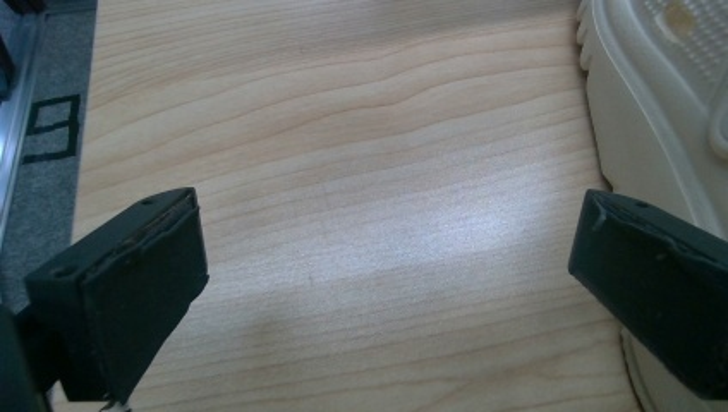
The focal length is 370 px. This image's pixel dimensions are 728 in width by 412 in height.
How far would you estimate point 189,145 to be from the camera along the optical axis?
0.484ft

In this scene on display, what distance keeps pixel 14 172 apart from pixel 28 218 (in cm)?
16.4

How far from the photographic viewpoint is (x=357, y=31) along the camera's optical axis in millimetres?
177

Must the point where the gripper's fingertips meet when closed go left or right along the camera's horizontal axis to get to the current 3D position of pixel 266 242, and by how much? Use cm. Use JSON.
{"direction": "left", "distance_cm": 4.4}

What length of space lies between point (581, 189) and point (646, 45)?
0.057 m

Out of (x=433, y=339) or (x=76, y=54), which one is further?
(x=76, y=54)

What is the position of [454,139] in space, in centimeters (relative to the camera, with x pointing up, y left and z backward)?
(2.7, -3.6, -15.1)

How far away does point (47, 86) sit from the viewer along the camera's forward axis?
3.636 ft

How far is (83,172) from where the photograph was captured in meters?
0.141

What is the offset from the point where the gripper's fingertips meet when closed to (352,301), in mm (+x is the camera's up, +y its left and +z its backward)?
(-29, 14, -11)

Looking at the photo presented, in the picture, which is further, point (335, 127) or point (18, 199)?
point (18, 199)

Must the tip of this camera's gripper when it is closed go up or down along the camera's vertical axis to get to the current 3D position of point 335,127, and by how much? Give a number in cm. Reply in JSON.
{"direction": "up", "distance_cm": 3.4}

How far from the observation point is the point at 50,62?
3.766 ft

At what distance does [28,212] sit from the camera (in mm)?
928

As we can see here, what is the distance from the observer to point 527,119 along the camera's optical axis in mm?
157

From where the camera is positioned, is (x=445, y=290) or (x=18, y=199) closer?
(x=445, y=290)

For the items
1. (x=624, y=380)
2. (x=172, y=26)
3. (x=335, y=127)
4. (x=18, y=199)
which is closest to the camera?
(x=624, y=380)

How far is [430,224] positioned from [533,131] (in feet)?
0.205

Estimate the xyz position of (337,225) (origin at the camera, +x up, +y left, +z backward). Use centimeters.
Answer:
(-0.7, 1.0, -13.4)

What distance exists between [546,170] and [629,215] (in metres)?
0.075

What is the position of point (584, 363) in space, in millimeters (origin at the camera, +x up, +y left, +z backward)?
(-49, -69, -115)

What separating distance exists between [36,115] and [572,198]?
1396mm

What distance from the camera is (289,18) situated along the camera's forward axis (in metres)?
0.180

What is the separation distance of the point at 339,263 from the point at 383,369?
3.7cm

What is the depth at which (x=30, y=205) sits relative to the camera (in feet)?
3.069

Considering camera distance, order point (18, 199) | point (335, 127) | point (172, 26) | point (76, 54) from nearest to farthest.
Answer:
point (335, 127) → point (172, 26) → point (18, 199) → point (76, 54)

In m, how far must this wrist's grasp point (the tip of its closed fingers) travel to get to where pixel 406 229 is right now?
0.024
